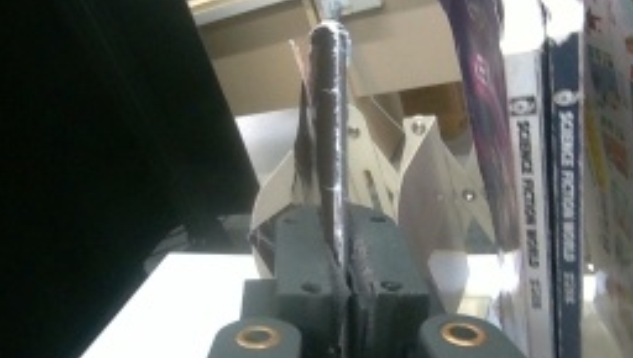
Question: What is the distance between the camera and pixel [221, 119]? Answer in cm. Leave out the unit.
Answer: 151.8

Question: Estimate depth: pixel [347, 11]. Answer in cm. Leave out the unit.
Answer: 156.9

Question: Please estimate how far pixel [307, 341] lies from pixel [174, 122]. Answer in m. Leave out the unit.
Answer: 1.521

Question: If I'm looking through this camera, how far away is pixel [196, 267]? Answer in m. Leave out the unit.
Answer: 0.580

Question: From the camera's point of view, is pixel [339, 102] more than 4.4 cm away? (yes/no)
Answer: Yes

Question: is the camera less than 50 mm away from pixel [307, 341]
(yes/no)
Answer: No

